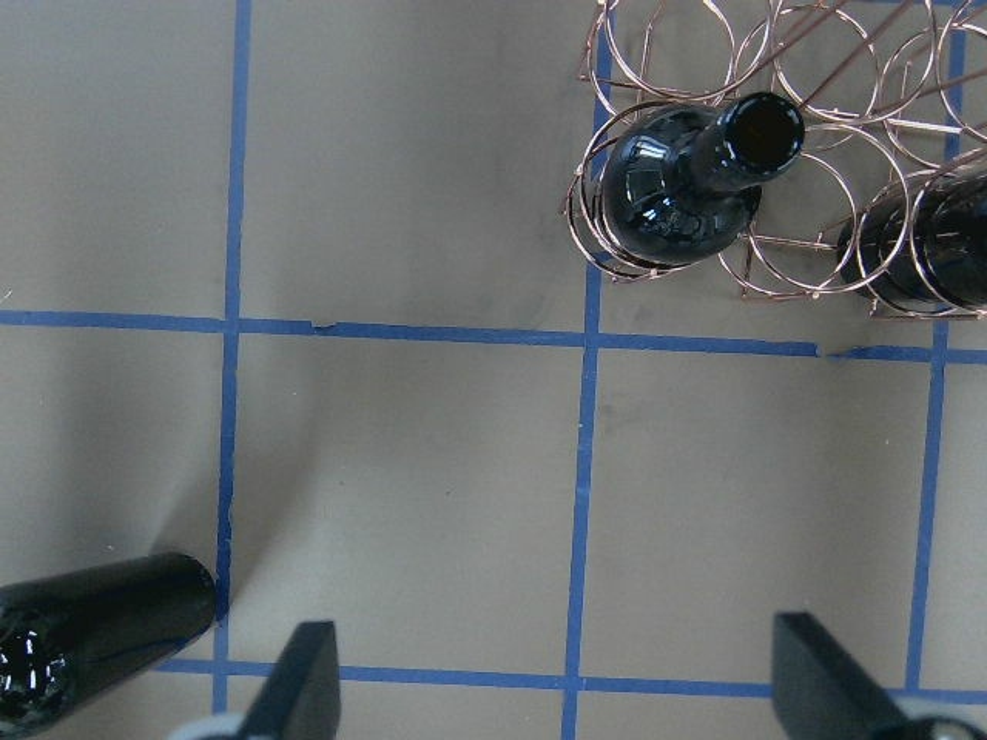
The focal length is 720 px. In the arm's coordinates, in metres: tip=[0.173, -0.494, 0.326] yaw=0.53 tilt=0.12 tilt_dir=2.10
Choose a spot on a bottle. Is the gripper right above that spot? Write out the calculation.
Bottle: pixel (683, 176)
Spot straight below the gripper: (516, 459)
Gap right in the picture ≈ 0.066 m
Gap up in the picture ≈ 0.135 m
Picture right, in the arm's axes = (cos(yaw), sin(yaw)) = (cos(0.53), sin(0.53)) = (0.863, 0.506)
Picture up, in the arm's axes = (-sin(yaw), cos(yaw)) = (-0.506, 0.863)
Move = gap right × picture right + gap up × picture up = 0.066 × (0.863, 0.506) + 0.135 × (-0.506, 0.863) = (-0.011, 0.150) m
New position = tip + move = (0.173, -0.494) + (-0.011, 0.150) = (0.162, -0.344) m
Length of the move = √((-0.011)² + 0.150²) = 0.150 m
Lined up (within 0.02 m)? 0.150 ≥ 0.02, so no
